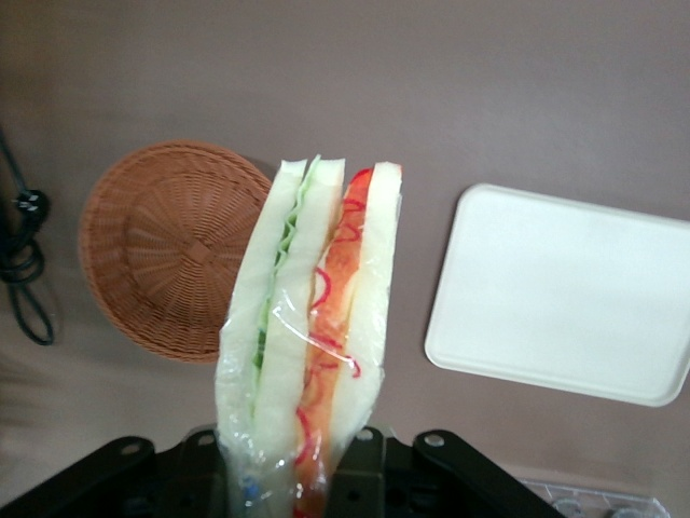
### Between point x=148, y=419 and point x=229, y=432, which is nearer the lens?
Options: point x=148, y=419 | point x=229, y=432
point x=229, y=432

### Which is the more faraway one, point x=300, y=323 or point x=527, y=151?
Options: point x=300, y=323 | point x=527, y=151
point x=527, y=151

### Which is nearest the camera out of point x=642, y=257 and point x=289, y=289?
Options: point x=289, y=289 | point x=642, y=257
point x=289, y=289

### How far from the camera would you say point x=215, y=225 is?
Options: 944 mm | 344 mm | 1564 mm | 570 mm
570 mm

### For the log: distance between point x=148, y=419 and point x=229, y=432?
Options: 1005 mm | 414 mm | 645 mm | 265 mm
645 mm

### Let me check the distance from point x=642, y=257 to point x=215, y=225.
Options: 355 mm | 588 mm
588 mm

